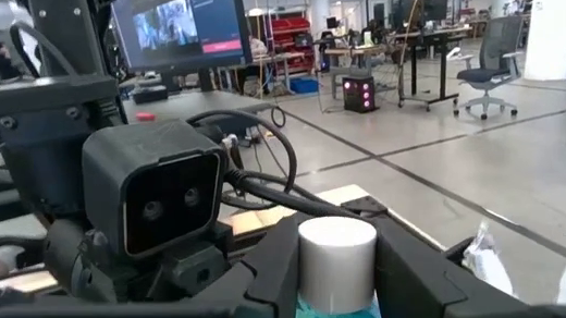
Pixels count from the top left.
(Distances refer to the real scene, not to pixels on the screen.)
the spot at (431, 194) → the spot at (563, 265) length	93.0 cm
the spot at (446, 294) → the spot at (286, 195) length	11.2 cm
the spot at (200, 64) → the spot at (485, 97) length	422.2 cm
